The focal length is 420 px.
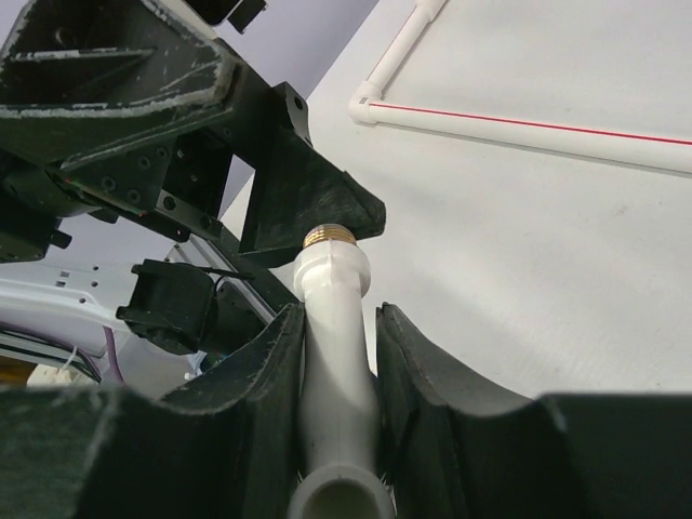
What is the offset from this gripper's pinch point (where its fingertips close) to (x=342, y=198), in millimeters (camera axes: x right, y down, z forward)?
(-1, -44, 17)

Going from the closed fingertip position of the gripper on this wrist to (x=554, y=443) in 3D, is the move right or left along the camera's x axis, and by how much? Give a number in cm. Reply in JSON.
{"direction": "right", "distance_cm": 1.7}

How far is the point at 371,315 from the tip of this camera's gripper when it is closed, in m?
0.274

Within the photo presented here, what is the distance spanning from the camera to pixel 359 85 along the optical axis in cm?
56.1

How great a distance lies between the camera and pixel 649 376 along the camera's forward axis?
263mm

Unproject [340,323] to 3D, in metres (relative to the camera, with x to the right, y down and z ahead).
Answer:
(-0.002, 0.017, 0.120)

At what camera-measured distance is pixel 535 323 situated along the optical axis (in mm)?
320

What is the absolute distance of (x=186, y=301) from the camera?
1.359ft

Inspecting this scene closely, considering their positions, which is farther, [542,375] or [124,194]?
[542,375]

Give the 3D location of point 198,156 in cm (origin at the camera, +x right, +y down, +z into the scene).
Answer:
(-7.1, -5.2, 20.1)

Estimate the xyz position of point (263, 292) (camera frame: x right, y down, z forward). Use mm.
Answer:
(-108, 35, 542)

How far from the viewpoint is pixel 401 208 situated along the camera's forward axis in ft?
1.501

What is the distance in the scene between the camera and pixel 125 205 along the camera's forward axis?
159 mm

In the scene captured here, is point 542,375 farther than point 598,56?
No

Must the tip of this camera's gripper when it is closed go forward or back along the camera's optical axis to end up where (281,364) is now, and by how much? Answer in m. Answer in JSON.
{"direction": "back", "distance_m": 0.060}

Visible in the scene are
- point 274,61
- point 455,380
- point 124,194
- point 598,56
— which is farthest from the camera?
point 274,61

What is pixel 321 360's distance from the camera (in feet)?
0.368

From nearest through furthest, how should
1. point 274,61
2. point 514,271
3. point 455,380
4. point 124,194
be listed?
point 455,380 → point 124,194 → point 514,271 → point 274,61

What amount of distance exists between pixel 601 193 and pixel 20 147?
366 mm

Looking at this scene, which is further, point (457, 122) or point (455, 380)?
point (457, 122)

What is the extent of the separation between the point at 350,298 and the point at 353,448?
0.147ft

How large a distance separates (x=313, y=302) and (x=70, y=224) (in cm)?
66.9

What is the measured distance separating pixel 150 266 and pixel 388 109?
32.3cm

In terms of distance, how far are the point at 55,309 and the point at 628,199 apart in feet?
1.649

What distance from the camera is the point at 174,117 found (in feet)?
0.343

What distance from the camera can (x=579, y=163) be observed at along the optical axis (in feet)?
1.165

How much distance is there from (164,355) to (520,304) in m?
0.510
